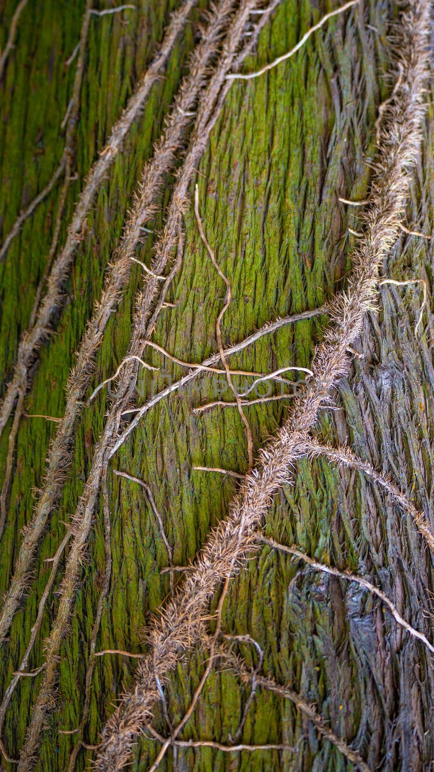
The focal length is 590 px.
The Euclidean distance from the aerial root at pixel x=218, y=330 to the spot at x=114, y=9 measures 10 inches.
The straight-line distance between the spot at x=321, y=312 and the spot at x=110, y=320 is 5 inches.
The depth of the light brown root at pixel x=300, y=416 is 14 inches.
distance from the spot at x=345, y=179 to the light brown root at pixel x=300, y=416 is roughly 6 inches
